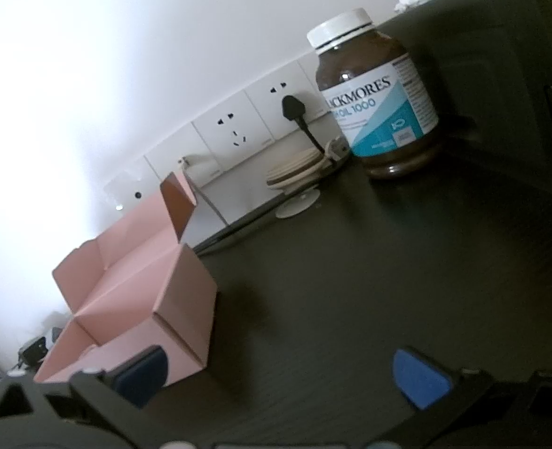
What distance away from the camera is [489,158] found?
0.270 metres

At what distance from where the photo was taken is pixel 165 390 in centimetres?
23.0

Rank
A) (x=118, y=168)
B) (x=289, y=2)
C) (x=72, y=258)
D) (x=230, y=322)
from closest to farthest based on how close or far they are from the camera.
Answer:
(x=230, y=322), (x=72, y=258), (x=289, y=2), (x=118, y=168)

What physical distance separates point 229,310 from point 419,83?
0.887 ft

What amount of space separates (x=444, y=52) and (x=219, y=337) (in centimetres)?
32.8

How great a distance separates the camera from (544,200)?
0.186 meters

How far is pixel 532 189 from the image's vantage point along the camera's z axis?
0.202 meters

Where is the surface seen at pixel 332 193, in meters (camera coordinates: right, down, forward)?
(0.063, -0.035, 0.384)

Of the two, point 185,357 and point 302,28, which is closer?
point 185,357

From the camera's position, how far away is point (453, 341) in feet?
0.480

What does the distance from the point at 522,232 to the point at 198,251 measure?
39.9 cm

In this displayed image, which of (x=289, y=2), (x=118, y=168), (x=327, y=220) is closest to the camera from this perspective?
(x=327, y=220)

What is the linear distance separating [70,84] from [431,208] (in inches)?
20.13

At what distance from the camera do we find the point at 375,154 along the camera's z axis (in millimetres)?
318

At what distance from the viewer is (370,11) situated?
431 millimetres

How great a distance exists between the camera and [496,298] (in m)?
0.151

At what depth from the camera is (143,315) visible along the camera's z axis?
33.4 centimetres

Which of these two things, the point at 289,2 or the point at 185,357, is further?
the point at 289,2

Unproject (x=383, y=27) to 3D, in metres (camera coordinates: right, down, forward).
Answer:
(0.123, -0.234, 0.348)

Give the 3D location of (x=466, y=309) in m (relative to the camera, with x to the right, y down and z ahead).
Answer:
(0.099, 0.042, 0.158)

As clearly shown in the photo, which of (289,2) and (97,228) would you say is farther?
(97,228)

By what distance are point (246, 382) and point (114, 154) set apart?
411mm

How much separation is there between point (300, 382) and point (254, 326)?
0.077m
